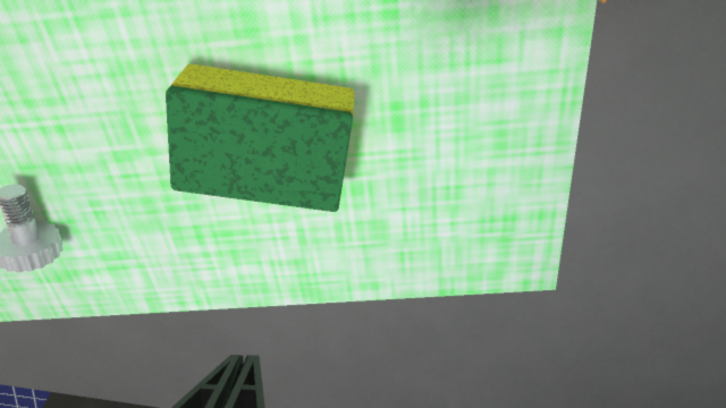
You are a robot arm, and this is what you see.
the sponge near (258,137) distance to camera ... 28.2 cm
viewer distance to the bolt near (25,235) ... 33.8 cm
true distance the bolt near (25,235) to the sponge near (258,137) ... 17.5 cm
